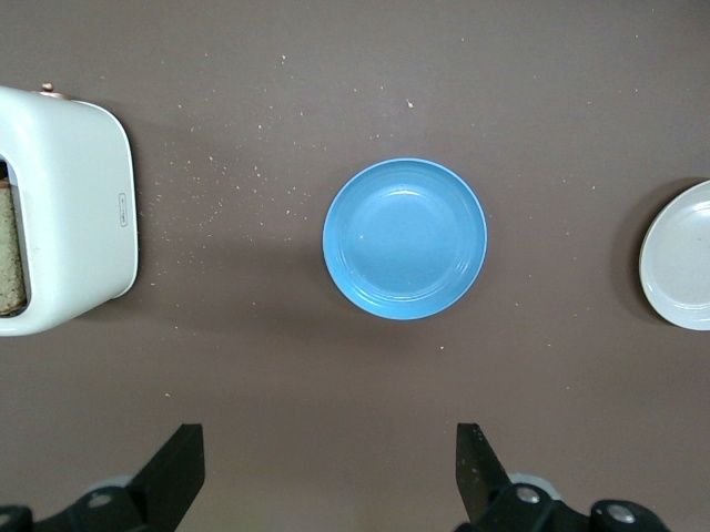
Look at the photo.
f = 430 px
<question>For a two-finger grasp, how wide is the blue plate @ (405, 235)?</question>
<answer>Around 19.8 cm.</answer>
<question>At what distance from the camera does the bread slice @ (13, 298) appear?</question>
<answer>Around 37.6 cm.</answer>
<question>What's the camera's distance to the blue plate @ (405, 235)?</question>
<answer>Around 53.5 cm.</answer>
